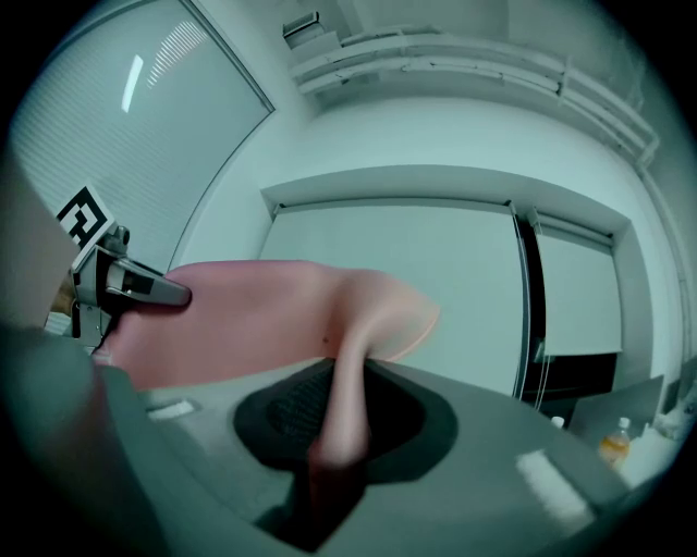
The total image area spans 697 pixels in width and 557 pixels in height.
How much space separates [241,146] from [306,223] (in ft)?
2.07

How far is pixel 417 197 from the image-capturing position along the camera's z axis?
68.9 cm

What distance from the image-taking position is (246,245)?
860mm

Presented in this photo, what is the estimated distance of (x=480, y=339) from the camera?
0.45m

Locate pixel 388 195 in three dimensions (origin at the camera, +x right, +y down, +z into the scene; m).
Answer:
(0.191, -0.402, 0.746)

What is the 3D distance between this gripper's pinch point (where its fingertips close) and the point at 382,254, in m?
0.59

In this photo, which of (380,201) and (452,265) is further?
(380,201)

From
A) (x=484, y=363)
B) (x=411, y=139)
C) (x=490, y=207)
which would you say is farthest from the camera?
(x=411, y=139)

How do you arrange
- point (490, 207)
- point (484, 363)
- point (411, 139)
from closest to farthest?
1. point (484, 363)
2. point (490, 207)
3. point (411, 139)

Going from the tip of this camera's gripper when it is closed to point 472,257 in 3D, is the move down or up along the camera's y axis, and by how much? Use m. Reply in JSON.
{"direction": "up", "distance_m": 0.128}

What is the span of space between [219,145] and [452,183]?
115.8 cm

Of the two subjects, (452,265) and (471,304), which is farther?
(452,265)

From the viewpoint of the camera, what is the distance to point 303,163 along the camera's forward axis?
2.697 ft

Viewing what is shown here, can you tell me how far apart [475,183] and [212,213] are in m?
1.21

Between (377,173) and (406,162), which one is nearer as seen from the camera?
(406,162)

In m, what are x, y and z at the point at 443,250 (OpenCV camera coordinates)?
(0.366, -0.102, 0.582)

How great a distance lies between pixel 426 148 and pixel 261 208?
3.166 ft

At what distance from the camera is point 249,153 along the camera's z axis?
0.75 m

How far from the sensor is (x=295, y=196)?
89.5 cm

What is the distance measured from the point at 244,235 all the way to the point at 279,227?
210mm

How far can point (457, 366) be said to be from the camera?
45.1cm

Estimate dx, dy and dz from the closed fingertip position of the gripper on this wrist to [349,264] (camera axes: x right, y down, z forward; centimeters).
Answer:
(0.6, -10.5, 59.1)

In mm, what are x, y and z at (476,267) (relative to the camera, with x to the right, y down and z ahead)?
(473, -37, 522)

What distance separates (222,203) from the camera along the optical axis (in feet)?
2.26

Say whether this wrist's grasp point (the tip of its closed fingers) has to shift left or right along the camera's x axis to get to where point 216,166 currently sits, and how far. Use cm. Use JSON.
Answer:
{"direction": "left", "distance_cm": 67.6}

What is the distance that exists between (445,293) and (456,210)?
1.224 feet

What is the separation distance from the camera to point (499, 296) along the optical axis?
46.5cm
